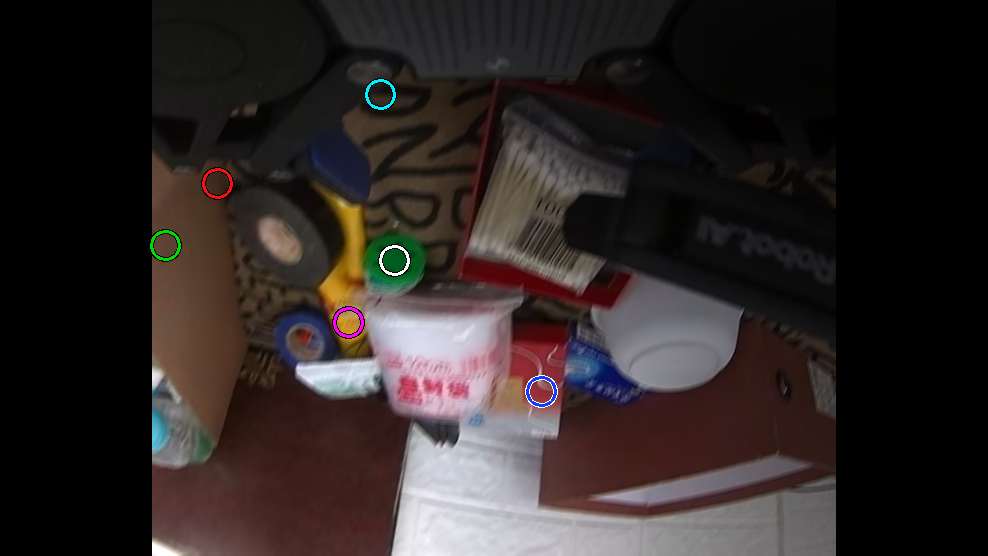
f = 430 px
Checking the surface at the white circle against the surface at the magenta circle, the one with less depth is the surface at the white circle.
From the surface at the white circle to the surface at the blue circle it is 6 inches.
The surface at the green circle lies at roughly 7 inches from the camera.
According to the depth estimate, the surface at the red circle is 9 inches from the camera.
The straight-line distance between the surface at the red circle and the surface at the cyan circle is 5 inches.
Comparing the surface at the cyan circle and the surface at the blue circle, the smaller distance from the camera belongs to the surface at the cyan circle.
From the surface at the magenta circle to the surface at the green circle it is 6 inches.
